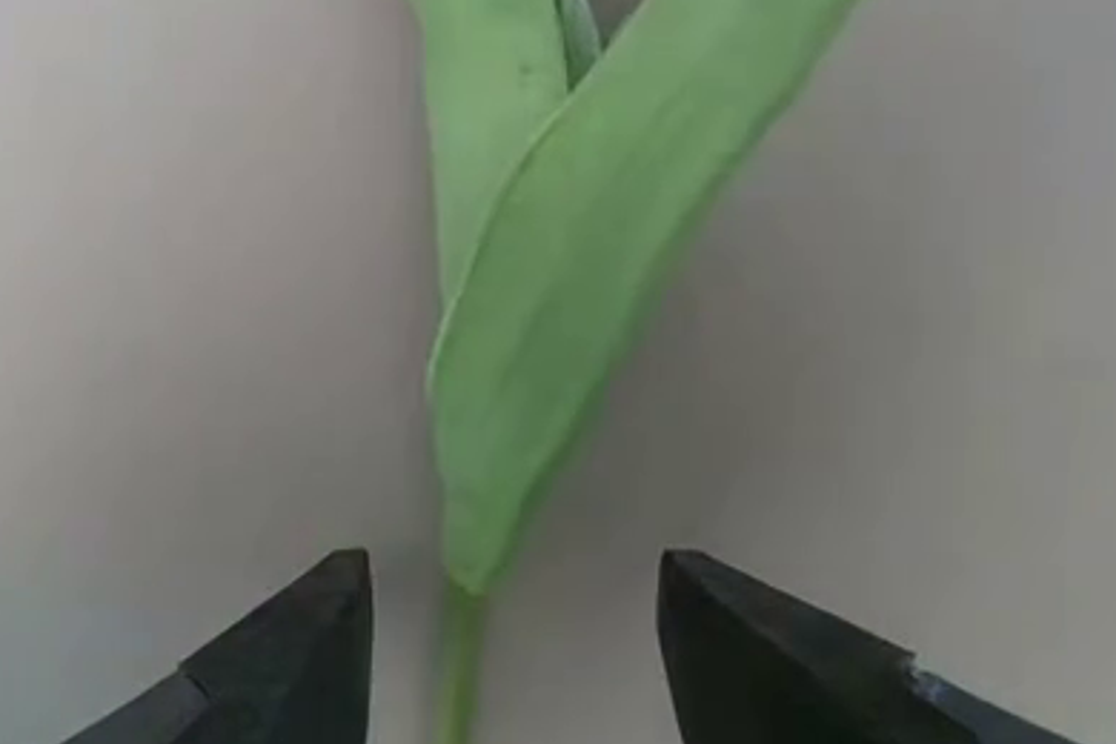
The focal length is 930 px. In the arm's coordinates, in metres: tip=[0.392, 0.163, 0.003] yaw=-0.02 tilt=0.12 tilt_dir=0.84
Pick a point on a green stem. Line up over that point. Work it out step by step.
Green stem: pixel (462, 648)
Where the gripper would land: (508, 578)
Gap right in the image ≈ -0.005 m
Gap up in the image ≈ -0.012 m
Image right, in the arm's axes = (cos(yaw), sin(yaw)) = (cos(-0.02), sin(-0.02)) = (1.000, -0.020)
Image up, in the arm's axes = (-sin(yaw), cos(yaw)) = (0.020, 1.000)
Move = gap right × image right + gap up × image up = -0.005 × (1.000, -0.020) + (-0.012) × (0.020, 1.000) = (-0.005, -0.012) m
New position = tip + move = (0.392, 0.163) + (-0.005, -0.012) = (0.387, 0.151) m
Length of the move = √((-0.005)² + (-0.012)²) = 0.013 m
Already lined up (within 0.02 m)? 0.013 < 0.02, so yes
